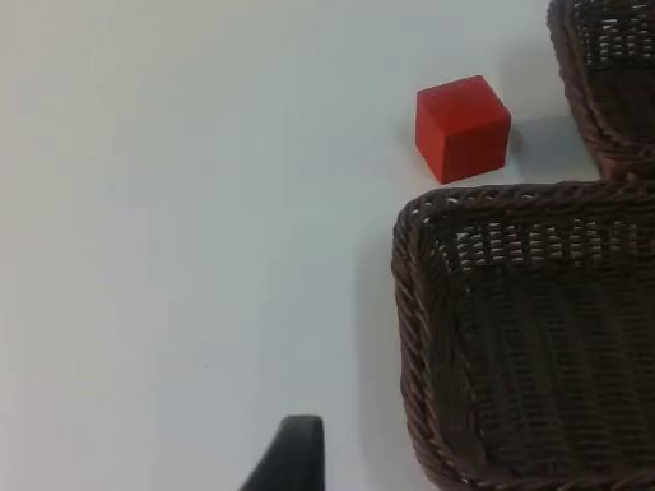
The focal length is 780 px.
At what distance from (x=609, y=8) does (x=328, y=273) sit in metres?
0.293

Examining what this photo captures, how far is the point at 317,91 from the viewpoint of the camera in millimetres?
622

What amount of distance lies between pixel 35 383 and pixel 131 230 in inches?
4.82

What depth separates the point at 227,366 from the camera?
1.512ft

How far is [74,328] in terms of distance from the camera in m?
0.485

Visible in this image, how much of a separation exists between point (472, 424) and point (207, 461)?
5.66 inches

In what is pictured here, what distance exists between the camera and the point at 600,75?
59.4 cm

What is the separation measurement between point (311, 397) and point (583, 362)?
0.506ft

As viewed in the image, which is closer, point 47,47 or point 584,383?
point 584,383

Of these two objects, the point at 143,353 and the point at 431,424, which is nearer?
the point at 431,424

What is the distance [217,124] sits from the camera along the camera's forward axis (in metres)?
0.603

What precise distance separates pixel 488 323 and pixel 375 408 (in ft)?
0.277

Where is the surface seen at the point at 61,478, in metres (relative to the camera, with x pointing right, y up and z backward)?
(-0.142, -0.125, -0.423)

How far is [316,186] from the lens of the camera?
1.817ft

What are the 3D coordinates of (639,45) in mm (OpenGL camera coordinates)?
(235, 151, -590)

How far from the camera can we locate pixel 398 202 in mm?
540

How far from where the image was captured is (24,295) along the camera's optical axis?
50.4 centimetres

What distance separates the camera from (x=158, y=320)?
48.5 centimetres

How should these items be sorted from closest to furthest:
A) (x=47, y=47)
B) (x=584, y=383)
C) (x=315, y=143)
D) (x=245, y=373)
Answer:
1. (x=584, y=383)
2. (x=245, y=373)
3. (x=315, y=143)
4. (x=47, y=47)

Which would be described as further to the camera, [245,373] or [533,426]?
[245,373]

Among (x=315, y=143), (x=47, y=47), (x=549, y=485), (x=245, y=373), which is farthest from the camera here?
(x=47, y=47)

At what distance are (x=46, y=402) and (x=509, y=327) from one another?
10.64 inches

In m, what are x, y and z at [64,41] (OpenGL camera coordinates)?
(-0.225, 0.175, -0.682)
